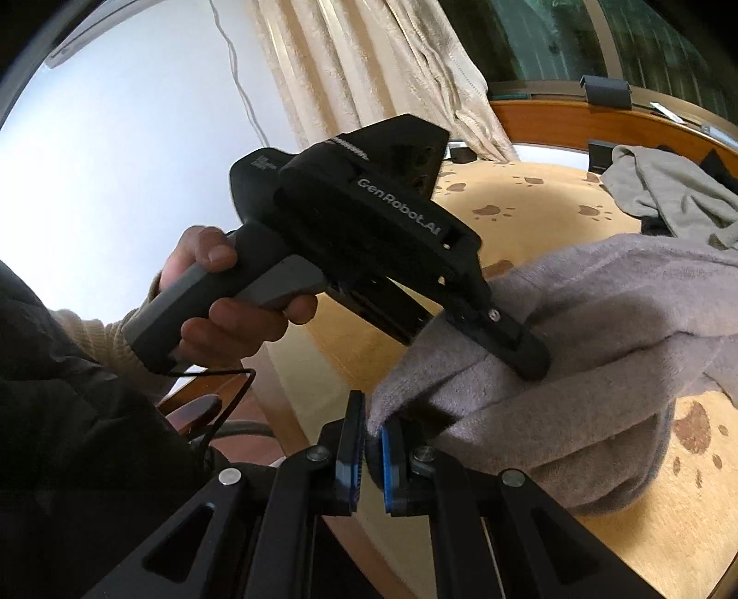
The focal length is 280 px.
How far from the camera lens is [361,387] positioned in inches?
7.56

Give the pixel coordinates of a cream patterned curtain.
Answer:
[369, 69]

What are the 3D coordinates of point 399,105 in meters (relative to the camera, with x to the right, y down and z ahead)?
(0.080, -0.694, 0.704)

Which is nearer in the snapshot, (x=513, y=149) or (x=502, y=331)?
(x=502, y=331)

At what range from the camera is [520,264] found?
9.50 inches

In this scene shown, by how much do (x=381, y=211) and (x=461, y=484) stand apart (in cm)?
8.6

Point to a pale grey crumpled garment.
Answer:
[664,194]

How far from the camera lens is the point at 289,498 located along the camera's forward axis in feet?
0.190

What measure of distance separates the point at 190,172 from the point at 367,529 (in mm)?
1338

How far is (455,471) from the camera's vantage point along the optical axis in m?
0.070

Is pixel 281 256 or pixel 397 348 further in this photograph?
pixel 397 348

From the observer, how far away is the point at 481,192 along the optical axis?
417 millimetres

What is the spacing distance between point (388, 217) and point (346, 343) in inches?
6.03

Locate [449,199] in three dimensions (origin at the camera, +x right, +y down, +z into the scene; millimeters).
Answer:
(122, -202, 421)

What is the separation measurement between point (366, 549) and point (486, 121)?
2.522 feet

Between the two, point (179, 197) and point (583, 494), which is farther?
point (179, 197)

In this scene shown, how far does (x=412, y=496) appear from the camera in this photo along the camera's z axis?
6.6cm

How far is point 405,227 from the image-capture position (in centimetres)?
9.0

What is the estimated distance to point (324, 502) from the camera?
0.216 ft

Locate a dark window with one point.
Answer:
[622, 41]
